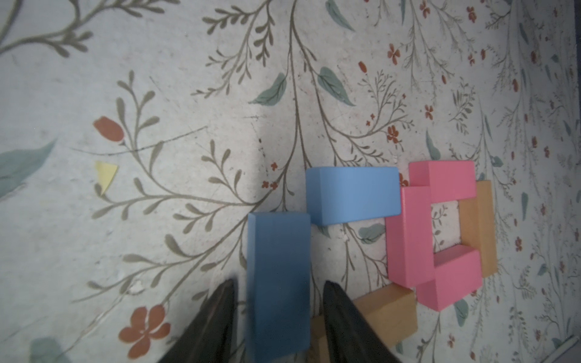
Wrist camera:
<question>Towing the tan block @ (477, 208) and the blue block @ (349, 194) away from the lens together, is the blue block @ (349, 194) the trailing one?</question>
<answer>Yes</answer>
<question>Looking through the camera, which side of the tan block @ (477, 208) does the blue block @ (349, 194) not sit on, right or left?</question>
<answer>Right</answer>
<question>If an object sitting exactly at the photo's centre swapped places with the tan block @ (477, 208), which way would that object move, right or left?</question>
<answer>Right</answer>
